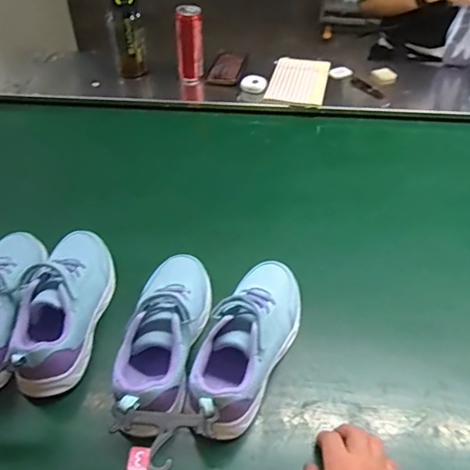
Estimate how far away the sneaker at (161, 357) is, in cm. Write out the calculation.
Edges: (187, 254), (133, 436)
Physical size across the view ≈ 23.0 cm
Apparent size = √((187 − 133)² + (436 − 254)²) = 190 px
Focal length ≈ 480 px
Distance = focal length × physical size ÷ apparent size = 480 × 23.0 ÷ 190 = 58.1 cm
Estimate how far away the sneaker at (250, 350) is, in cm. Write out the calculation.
Edges: (284, 265), (198, 434)
Physical size across the view ≈ 22.4 cm
Apparent size = √((284 − 198)² + (434 − 265)²) = 190 px
Distance = focal length × physical size ÷ apparent size = 480 × 22.4 ÷ 190 = 56.6 cm
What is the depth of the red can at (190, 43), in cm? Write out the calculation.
Edges: (187, 4), (189, 83)
Physical size across the view ≈ 17.1 cm
Apparent size = √((189 − 187)² + (83 − 4)²) = 79 px
Distance = focal length × physical size ÷ apparent size = 480 × 17.1 ÷ 79 = 103.9 cm
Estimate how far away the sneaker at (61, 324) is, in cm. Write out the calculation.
Edges: (88, 230), (28, 397)
Physical size across the view ≈ 22.8 cm
Apparent size = √((88 − 28)² + (397 − 230)²) = 177 px
Distance = focal length × physical size ÷ apparent size = 480 × 22.8 ÷ 177 = 61.8 cm
